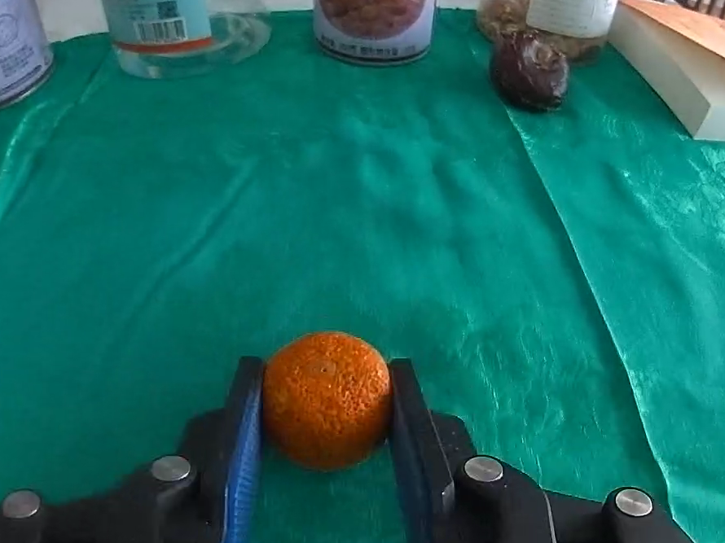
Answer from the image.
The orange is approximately 2.8 cm in width.
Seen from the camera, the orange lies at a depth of 10.1 cm.
